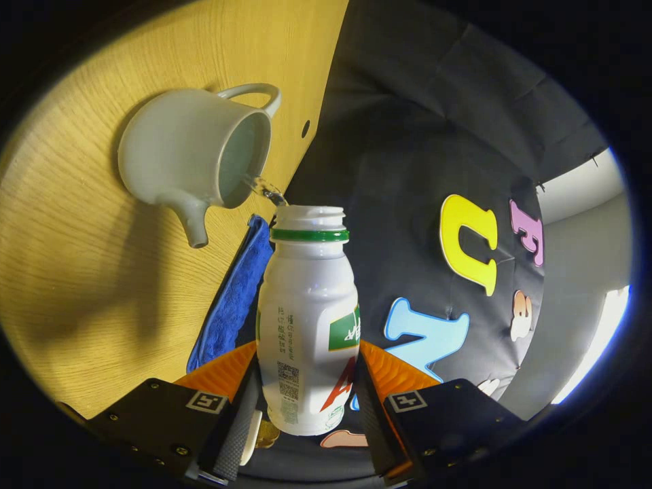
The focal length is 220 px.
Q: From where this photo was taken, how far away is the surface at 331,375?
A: 3.6 inches.
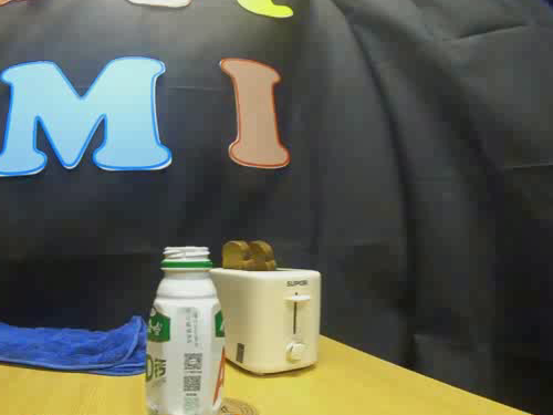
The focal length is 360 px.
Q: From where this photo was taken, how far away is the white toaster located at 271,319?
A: 18.0 inches.
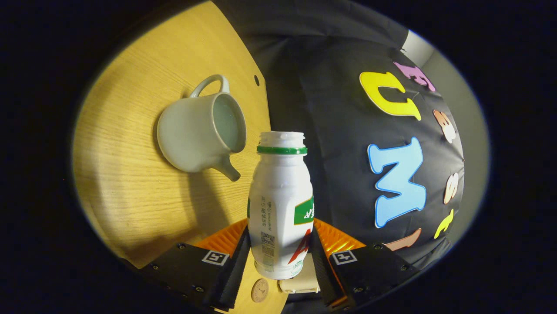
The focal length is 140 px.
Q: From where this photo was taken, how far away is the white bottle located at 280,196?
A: 3.3 inches.
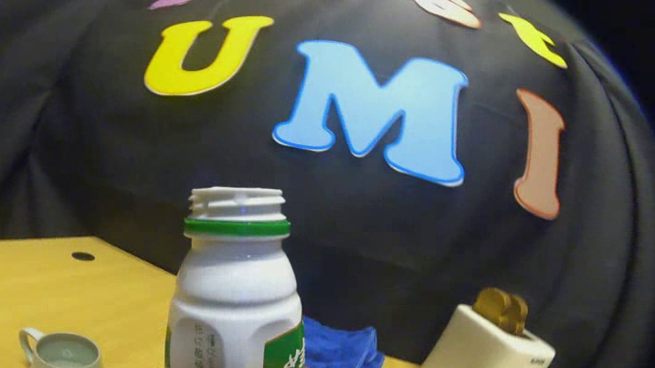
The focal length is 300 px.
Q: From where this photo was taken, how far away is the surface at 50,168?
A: 19.5 inches.
